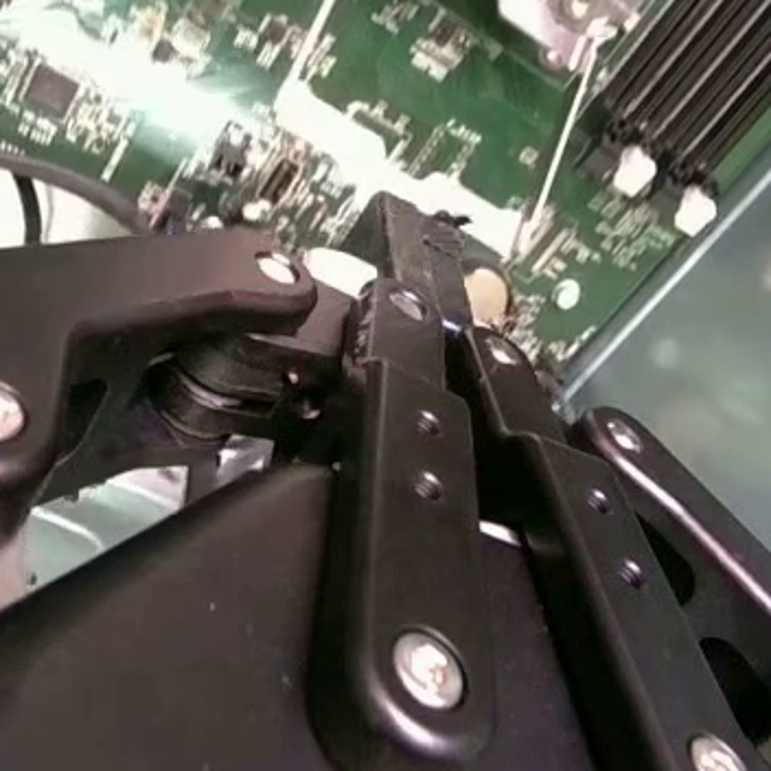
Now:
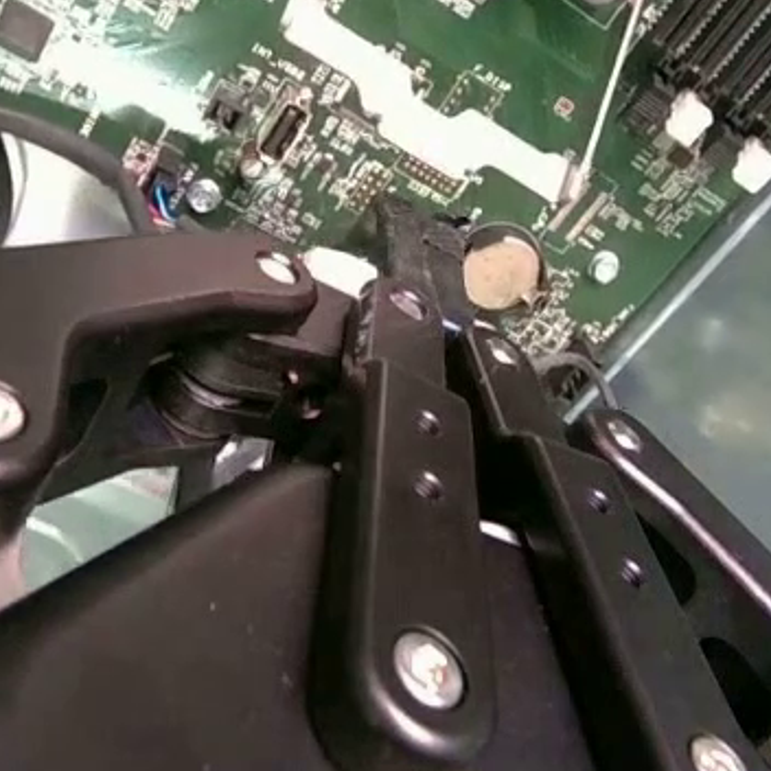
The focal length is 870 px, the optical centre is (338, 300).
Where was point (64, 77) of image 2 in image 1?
[87, 131]
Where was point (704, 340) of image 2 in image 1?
[658, 358]
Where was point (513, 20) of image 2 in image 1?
[482, 82]
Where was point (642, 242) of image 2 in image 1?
[600, 272]
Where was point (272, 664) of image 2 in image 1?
on the gripper
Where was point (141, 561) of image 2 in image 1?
on the gripper
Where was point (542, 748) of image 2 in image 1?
on the gripper
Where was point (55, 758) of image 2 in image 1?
on the gripper
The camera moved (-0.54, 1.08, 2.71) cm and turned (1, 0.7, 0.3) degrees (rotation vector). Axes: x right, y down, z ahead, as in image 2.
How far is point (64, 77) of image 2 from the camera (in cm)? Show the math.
In image 1: (87, 131)
Lens distortion: small
With the camera's turn undone = (87, 131) rotated by (-1, -0.7, -0.3) degrees = (75, 147)
Shift in y = 147 − 77 = 70 px
Pixels from centre = 147 − 300 = -153 px
Depth = (focal length × move down − pixels from centre × move ahead) / shift = (870 × 1.08 − (-153) × 2.71) / 70 = (939.6 − (-414.63)) / 70 = 1354.23 / 70 = 19.3 cm
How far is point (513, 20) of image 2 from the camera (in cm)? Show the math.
In image 1: (482, 82)
Lens distortion: small
With the camera's turn undone = (482, 82) rotated by (-1, -0.7, -0.3) degrees = (469, 98)
Shift in y = 98 − 20 = 78 px
Pixels from centre = 98 − 300 = -202 px
Depth = (focal length × move down − pixels from centre × move ahead) / shift = (870 × 1.08 − (-202) × 2.71) / 78 = (939.6 − (-547.42)) / 78 = 1487.02 / 78 = 19.1 cm
